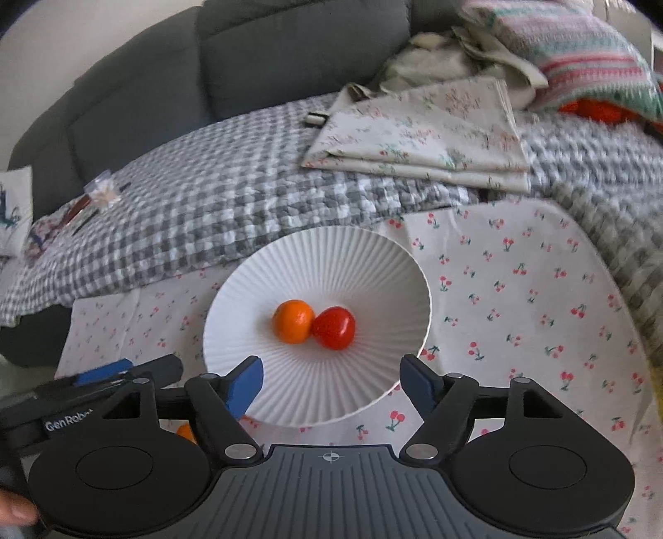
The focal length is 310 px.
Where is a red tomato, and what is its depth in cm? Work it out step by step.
Pixel: (332, 328)
Edges: (313, 320), (354, 334)
Size in the image = √((354 - 313)² + (334 - 320)²) = 43 px
Physical size ≈ 3.8 cm
Depth = focal length × physical size / size in the image = 310 × 3.8 / 43 = 27.4 cm
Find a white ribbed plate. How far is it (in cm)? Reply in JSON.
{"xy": [357, 270], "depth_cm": 31.4}
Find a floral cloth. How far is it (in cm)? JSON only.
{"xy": [452, 132], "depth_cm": 39.3}
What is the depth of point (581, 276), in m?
0.234
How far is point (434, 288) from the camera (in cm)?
30.1
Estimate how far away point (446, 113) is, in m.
0.410
